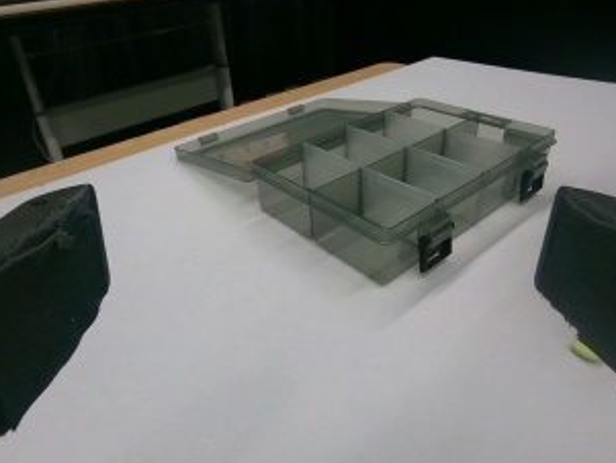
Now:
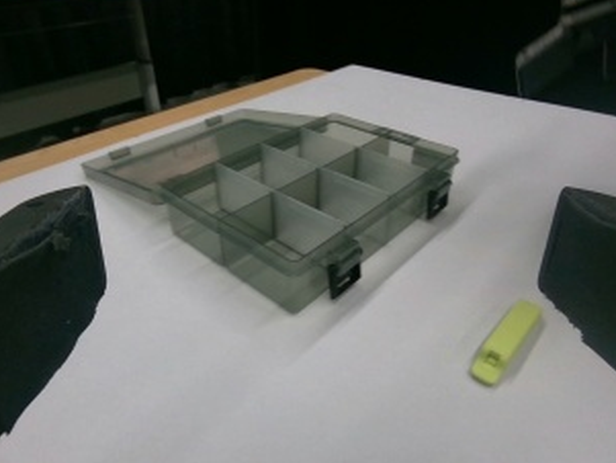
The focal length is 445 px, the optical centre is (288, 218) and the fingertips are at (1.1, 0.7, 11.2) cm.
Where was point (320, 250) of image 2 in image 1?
[410, 222]
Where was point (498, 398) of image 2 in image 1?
[600, 375]
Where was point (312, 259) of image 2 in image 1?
[404, 228]
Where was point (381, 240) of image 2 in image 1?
[471, 220]
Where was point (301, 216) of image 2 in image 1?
[391, 190]
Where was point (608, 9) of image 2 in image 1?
out of view
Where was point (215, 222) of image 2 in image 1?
[307, 195]
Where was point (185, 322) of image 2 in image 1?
[275, 289]
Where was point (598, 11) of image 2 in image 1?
out of view
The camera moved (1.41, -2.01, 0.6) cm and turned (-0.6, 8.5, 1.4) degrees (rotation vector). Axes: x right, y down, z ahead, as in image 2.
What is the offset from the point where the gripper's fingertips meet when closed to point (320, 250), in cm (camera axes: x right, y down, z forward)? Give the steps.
In image 1: (410, 222)
Lens distortion: small
Without the rotation = (410, 222) rotated by (0.6, -8.5, -1.4) degrees = (341, 215)
Shift in y = 215 - 250 = -35 px
Pixels from centre = 215 - 218 = -3 px
Depth = (focal length * move down - pixels from centre * move ahead) / shift = (445 * (-2.01) - (-3) * 0.6) / (-35) = (-894.45 - (-1.8)) / (-35) = -892.65 / (-35) = 25.5 cm
Right of the camera = (x - centre x) * depth / focal length = (320 - 288) * 25.5 / 445 = 1.8 cm
Down from the camera = (y - centre y) * depth / focal length = (250 - 218) * 25.5 / 445 = 1.8 cm
Offset = (right, down, depth) - fingertips = (1.8, 1.8, 25.5) - (1.1, 0.7, 11.2) = (0.7, 1.1, 14.3) cm
Is that point where the fingertips would close? no
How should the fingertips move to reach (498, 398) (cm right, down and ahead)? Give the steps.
In image 1: (600, 375)
Lens distortion: small
Without the rotation = (600, 375) rotated by (0.6, -8.5, -1.4) degrees = (513, 350)
Shift in y = 350 - 398 = -48 px
Pixels from centre = 350 - 218 = 132 px
Depth = (focal length * move down - pixels from centre * move ahead) / shift = (445 * (-2.01) - 132 * 0.6) / (-48) = (-894.45 - 79.2) / (-48) = -973.65 / (-48) = 20.3 cm
Right of the camera = (x - centre x) * depth / focal length = (498 - 288) * 20.3 / 445 = 9.6 cm
Down from the camera = (y - centre y) * depth / focal length = (398 - 218) * 20.3 / 445 = 8.2 cm
Offset = (right, down, depth) - fingertips = (9.6, 8.2, 20.3) - (1.1, 0.7, 11.2) = (8.5, 7.5, 9.1) cm
Is that point where the fingertips would close? no
